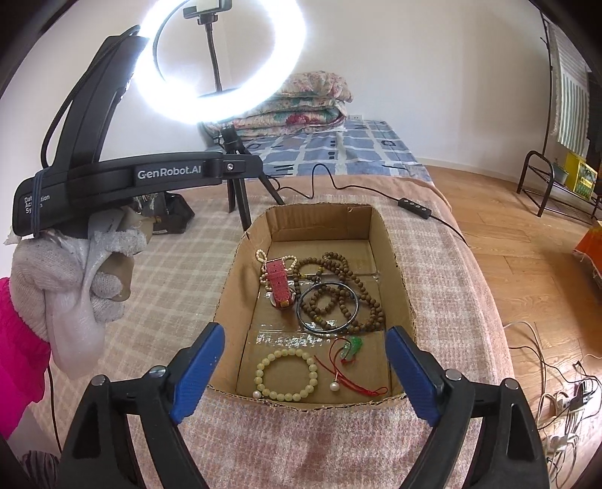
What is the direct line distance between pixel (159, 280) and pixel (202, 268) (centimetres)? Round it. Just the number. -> 8
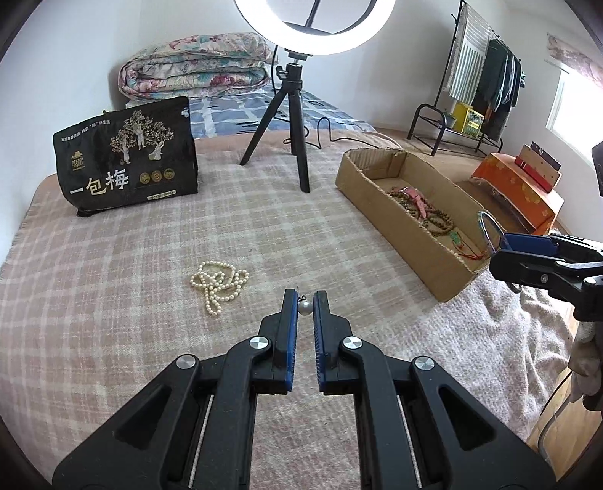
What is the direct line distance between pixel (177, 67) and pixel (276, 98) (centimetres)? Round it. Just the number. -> 82
